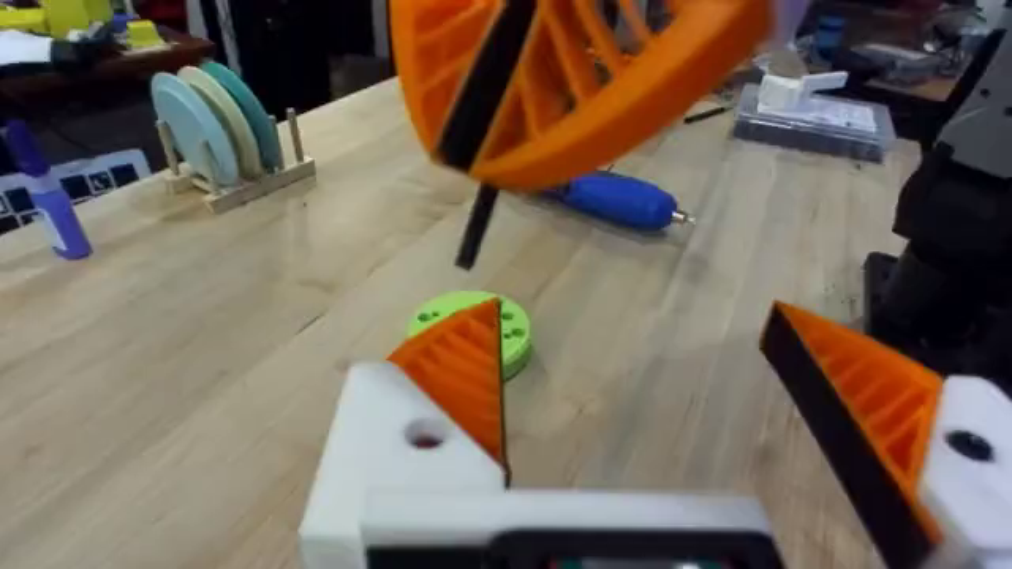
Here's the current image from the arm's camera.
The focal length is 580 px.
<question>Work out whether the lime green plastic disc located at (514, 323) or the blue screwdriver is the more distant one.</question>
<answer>blue screwdriver</answer>
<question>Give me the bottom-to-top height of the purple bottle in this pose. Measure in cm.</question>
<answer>10.4</answer>
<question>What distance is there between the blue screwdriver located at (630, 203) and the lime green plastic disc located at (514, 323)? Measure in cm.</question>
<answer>20.8</answer>
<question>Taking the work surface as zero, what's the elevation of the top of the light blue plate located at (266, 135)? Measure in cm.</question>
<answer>11.7</answer>
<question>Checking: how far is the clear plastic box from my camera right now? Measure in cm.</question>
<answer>74.7</answer>
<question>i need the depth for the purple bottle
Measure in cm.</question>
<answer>47.9</answer>
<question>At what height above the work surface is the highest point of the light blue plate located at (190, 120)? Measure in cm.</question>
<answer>10.8</answer>
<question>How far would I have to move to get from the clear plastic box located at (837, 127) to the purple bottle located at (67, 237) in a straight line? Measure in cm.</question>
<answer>85.8</answer>
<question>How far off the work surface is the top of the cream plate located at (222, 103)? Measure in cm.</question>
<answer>11.5</answer>
